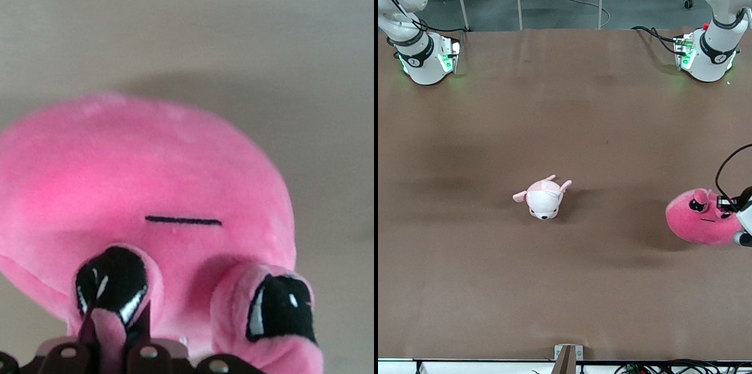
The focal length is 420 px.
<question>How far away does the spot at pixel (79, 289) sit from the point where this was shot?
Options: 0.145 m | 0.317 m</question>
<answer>0.145 m</answer>
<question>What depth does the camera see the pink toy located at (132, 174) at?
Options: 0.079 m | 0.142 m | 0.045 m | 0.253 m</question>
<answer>0.253 m</answer>
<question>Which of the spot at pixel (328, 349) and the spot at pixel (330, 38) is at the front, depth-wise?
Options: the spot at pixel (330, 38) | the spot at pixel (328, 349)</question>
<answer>the spot at pixel (330, 38)</answer>
